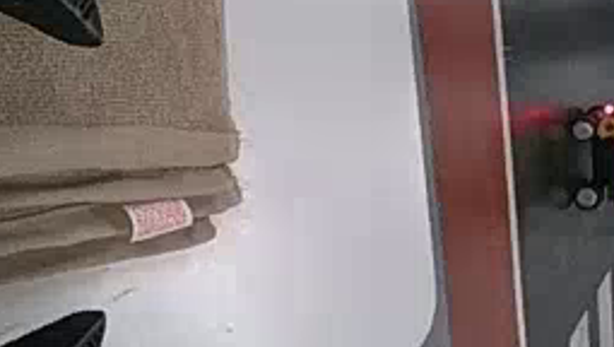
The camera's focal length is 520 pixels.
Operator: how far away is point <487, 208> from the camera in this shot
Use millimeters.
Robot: 2737 millimeters.
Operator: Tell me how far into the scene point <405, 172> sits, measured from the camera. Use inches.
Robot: 16.0 inches.
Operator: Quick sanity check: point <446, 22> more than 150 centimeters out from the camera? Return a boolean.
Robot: True
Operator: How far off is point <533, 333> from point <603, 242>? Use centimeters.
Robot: 203.4 centimeters.
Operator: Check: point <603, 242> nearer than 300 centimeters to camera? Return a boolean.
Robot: False
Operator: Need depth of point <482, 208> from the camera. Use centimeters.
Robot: 268.4 centimeters.
